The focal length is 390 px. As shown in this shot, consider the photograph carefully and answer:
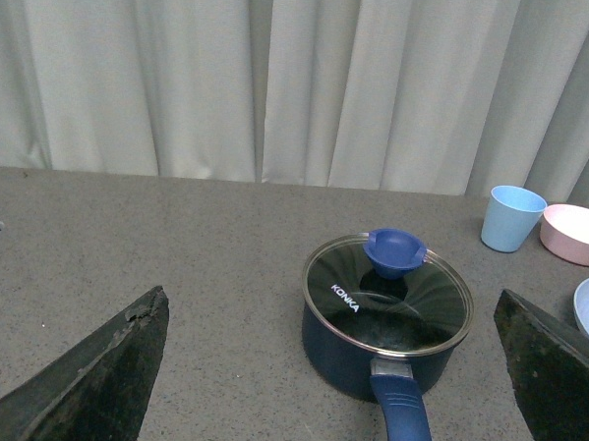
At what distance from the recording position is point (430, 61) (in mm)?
621

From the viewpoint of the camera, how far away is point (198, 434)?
33.3cm

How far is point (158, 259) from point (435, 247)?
0.41 metres

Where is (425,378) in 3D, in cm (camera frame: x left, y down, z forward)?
(-11.9, 14.4, 35.2)

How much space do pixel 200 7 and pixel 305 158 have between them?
0.955 ft

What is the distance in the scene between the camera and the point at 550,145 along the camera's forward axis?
0.72 meters

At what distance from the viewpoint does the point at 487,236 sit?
0.61 meters

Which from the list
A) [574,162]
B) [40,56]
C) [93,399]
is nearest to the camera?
[93,399]

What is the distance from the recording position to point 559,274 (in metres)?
0.57

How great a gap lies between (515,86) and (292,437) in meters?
0.64

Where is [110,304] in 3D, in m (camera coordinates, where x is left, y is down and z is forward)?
(0.216, 0.099, 0.455)

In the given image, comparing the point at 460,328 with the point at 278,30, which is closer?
the point at 460,328

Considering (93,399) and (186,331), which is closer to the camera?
(93,399)

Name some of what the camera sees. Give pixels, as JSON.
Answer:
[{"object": "pot", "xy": [385, 332]}]

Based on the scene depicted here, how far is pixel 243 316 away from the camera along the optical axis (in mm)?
453

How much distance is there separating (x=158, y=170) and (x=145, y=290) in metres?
0.33

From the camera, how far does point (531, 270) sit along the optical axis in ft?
1.87

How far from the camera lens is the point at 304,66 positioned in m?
0.61
